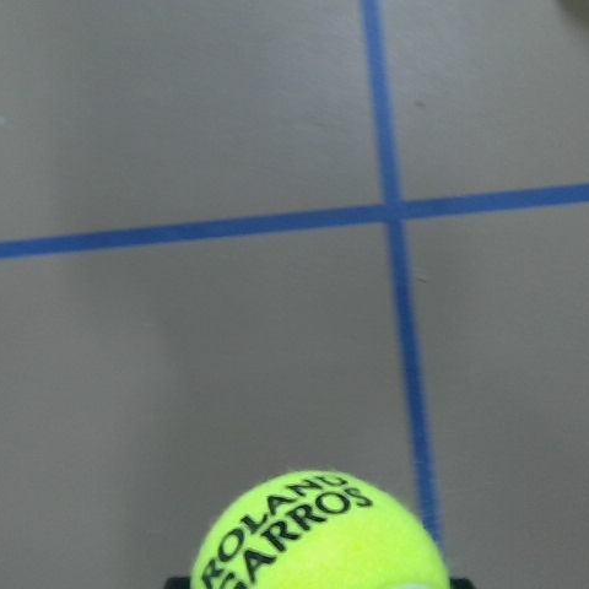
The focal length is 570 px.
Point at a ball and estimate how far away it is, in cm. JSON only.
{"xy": [308, 528], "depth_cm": 14.0}
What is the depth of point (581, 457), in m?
0.343
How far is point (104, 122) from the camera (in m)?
0.375
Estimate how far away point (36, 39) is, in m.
0.380
